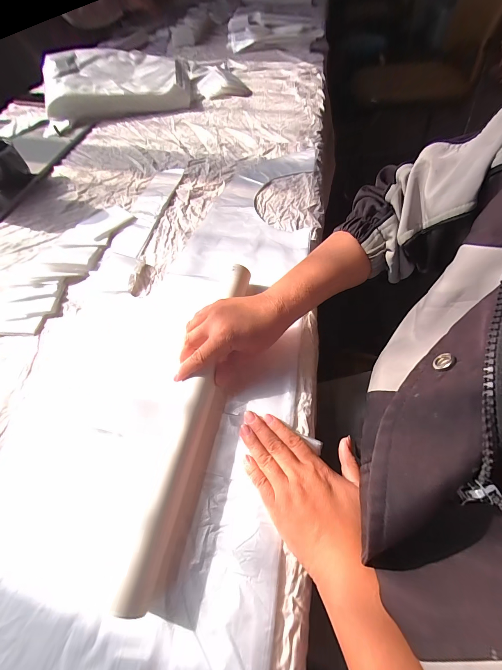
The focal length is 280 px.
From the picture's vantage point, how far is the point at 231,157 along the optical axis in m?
0.612

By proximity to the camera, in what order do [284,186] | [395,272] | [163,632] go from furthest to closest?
[284,186] > [395,272] > [163,632]

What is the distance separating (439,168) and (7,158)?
77.7 centimetres

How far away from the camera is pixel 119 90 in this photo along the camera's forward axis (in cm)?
72.5

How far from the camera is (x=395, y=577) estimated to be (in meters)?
0.182

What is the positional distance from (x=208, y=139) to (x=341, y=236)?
0.502m

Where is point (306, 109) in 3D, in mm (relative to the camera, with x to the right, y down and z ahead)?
(142, -577, 718)

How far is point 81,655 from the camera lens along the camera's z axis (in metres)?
0.220

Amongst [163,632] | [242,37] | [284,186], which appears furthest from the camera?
[242,37]

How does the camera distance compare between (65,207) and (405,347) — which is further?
(65,207)

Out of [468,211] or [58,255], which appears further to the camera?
[58,255]

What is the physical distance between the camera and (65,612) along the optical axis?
0.235m

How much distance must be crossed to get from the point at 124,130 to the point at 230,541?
90.1cm

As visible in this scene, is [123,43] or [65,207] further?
[123,43]

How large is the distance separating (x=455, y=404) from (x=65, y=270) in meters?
0.510

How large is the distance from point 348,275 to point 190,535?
1.018 feet

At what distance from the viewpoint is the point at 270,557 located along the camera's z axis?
0.245m

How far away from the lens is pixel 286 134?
643 millimetres

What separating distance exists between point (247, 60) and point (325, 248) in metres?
1.020

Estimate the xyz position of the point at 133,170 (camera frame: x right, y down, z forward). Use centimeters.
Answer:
(-25.5, -35.5, 60.8)

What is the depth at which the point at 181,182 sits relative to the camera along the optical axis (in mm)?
571

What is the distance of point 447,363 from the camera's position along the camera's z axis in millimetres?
148

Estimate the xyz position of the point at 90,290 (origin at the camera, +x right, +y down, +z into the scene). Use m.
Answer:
(-0.244, -0.067, 0.425)
